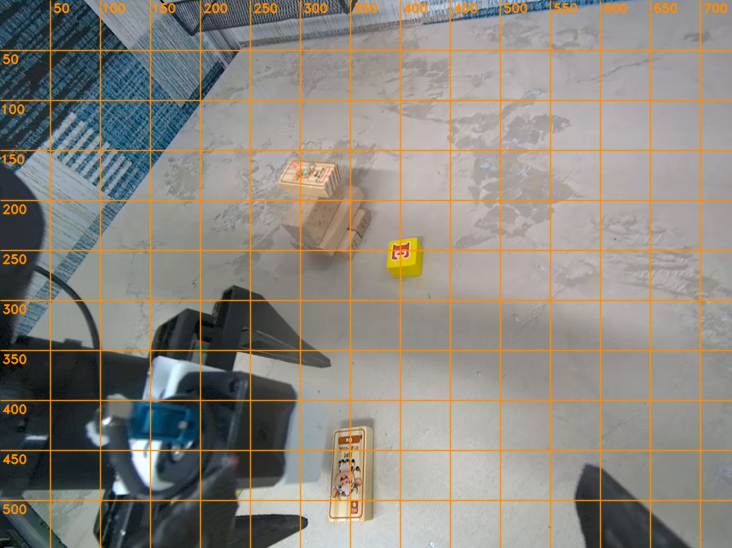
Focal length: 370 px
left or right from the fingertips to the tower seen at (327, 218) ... left
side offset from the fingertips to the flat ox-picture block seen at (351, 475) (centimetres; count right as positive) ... -3.9
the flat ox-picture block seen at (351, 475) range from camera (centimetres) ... 27.3
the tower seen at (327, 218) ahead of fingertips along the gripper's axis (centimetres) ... 29.7
